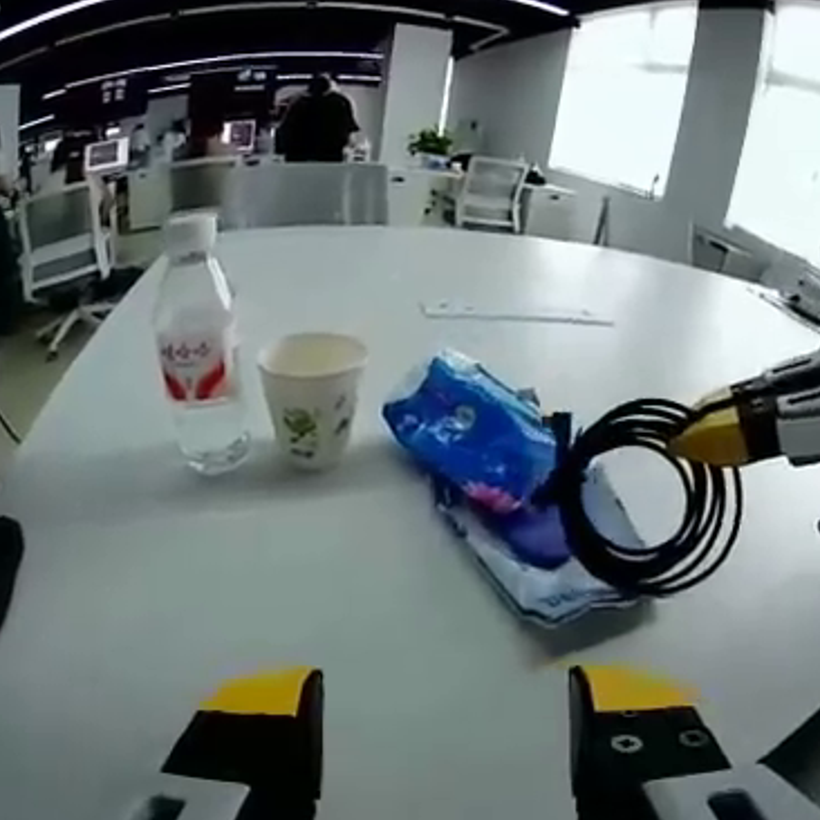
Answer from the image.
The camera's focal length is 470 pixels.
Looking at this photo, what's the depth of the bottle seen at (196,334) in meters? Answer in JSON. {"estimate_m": 0.244}
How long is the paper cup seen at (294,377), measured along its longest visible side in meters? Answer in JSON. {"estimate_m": 0.094}
